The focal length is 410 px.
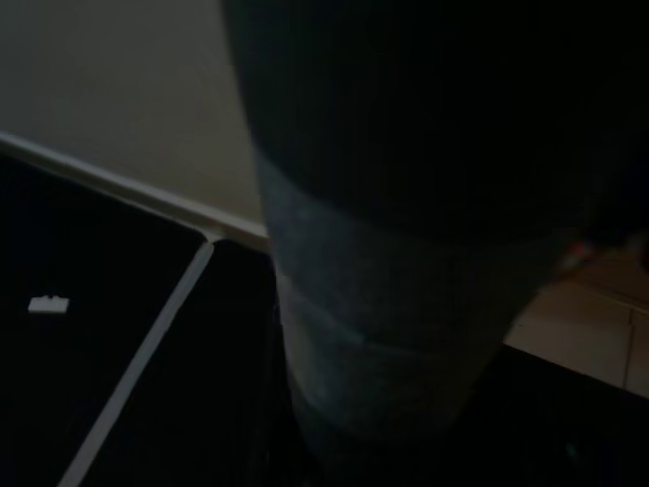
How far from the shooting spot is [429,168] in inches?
1.60

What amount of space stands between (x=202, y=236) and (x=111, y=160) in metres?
0.23

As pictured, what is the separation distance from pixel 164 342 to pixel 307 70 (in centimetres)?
71.7

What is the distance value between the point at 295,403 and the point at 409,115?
49 mm

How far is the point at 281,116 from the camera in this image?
0.155 ft

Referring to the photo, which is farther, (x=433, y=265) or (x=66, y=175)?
(x=66, y=175)

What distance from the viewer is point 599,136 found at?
0.147 feet

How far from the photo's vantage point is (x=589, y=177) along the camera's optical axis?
1.76 inches

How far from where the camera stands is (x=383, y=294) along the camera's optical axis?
5.0 cm

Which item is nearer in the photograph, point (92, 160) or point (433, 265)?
point (433, 265)

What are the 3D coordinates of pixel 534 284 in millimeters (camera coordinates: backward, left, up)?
(-54, -27, -6)

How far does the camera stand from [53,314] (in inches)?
27.30

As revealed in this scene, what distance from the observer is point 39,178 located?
81.2 cm

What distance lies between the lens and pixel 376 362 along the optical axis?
5.8cm

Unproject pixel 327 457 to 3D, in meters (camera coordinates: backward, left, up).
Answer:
(-0.066, 0.000, -0.035)

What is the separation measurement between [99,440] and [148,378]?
0.347ft

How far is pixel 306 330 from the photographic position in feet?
0.20

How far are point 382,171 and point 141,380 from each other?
720 mm

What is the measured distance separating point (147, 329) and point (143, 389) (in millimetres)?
95

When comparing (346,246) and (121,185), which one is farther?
(121,185)

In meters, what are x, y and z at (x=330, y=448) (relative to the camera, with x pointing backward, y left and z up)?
(-0.066, 0.000, -0.033)
